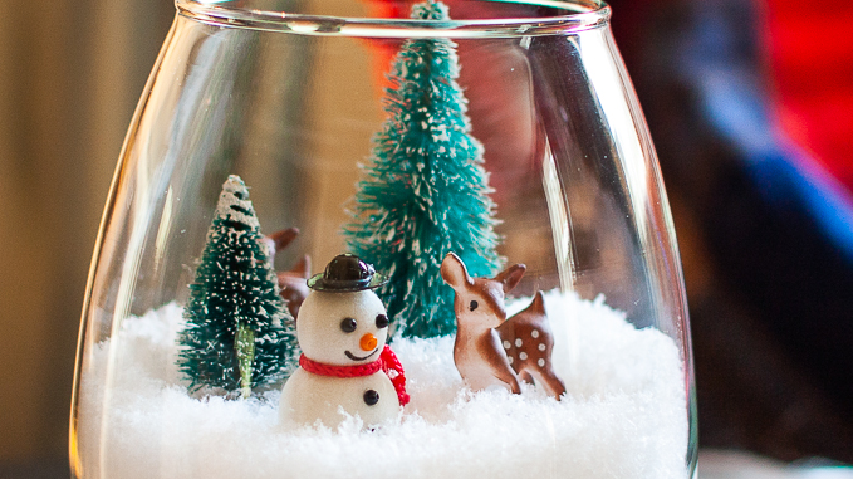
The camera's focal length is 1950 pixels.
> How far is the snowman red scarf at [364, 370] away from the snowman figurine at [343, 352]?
0.2 in
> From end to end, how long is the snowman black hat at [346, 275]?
0.4 in
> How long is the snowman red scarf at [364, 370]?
0.6 in
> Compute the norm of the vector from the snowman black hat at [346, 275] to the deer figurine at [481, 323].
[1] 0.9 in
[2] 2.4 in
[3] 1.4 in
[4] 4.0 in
[1]
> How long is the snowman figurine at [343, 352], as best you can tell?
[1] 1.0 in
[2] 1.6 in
[1]
